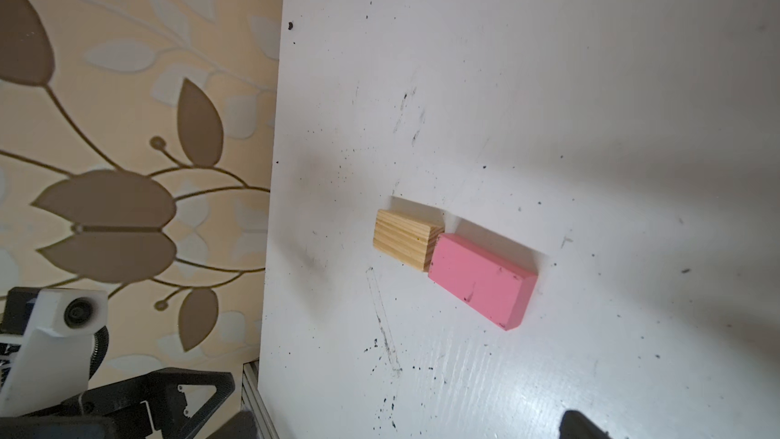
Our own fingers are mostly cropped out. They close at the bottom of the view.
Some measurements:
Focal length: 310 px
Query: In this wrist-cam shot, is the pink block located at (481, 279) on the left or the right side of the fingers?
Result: Right.
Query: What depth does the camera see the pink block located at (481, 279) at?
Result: 16.4cm.
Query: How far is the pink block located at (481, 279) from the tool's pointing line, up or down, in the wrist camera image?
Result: Up by 0.5cm.
